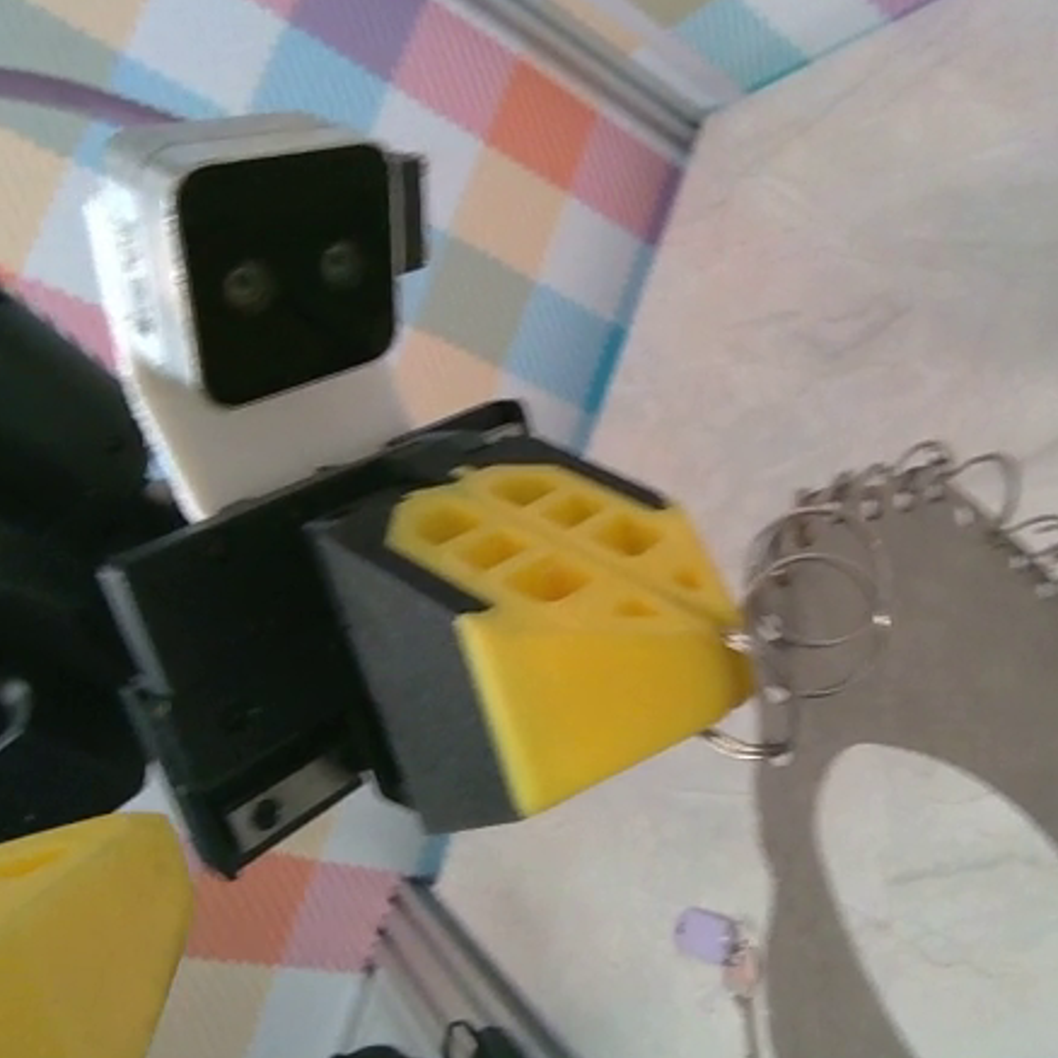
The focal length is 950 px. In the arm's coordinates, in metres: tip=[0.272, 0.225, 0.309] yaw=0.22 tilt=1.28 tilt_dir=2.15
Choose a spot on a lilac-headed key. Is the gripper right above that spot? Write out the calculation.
Lilac-headed key: pixel (711, 943)
Where the gripper would land: right of the image
Offset right in the image ≈ -0.313 m
Offset up in the image ≈ 0.088 m
Image right, in the arm's axes = (cos(yaw), sin(yaw)) = (cos(0.22), sin(0.22)) = (0.976, 0.218)
Image up, in the arm's axes = (-sin(yaw), cos(yaw)) = (-0.218, 0.976)
Move = offset right × image right + offset up × image up = -0.313 × (0.976, 0.218) + 0.088 × (-0.218, 0.976) = (-0.325, 0.018) m
New position = tip + move = (0.272, 0.225) + (-0.325, 0.018) = (-0.053, 0.243) m
Length of the move = √((-0.325)² + 0.018²) = 0.325 m
Lined up (within 0.02 m)? 0.325 ≥ 0.02, so no
